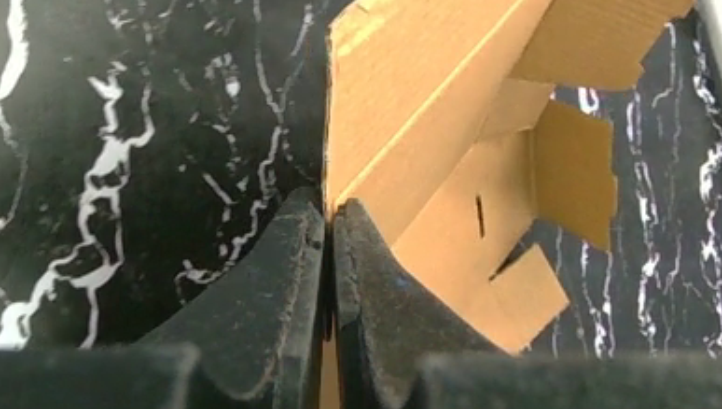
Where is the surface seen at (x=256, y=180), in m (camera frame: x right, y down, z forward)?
(-0.046, -0.011, 0.353)

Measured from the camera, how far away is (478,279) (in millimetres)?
428

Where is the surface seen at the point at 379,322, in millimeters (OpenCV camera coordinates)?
(2, 12, 89)

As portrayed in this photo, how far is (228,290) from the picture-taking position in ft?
0.324

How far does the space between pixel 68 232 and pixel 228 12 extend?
4.61 inches

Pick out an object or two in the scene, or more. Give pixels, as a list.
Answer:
- paper box (497,17)

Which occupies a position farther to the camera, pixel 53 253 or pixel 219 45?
pixel 219 45

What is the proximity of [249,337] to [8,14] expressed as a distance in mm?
246

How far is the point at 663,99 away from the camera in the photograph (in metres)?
0.581

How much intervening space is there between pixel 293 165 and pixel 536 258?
171mm

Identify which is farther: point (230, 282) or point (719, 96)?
point (719, 96)

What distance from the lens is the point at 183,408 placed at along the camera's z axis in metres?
0.038

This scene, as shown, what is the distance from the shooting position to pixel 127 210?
0.314m

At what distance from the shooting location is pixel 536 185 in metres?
0.448

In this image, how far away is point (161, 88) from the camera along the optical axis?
0.324m

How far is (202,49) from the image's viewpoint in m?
0.337

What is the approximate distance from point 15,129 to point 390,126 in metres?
0.179

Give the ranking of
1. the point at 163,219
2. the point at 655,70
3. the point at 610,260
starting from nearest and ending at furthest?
the point at 163,219, the point at 610,260, the point at 655,70
